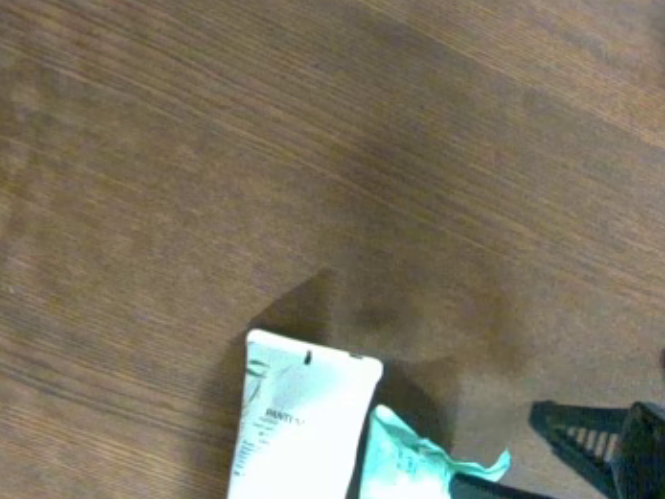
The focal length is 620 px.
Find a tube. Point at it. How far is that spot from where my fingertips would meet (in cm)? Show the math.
Where the fingertips would meet: pixel (265, 454), depth: about 9.5 cm
Tube: pixel (311, 382), depth: about 32.3 cm
Forward = object depth - fingertip depth = 32.3 - 9.5 = 22.8 cm
Right of the fingertips: about 2.1 cm
Down from the fingertips: about 4.4 cm
Total distance = sqrt(forward^2 + right^2 + down^2) = sqrt(22.8^2 + 2.1^2 + 4.4^2) = 23.3 cm
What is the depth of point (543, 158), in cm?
38.4
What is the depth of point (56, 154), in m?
0.336
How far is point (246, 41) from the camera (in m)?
0.355
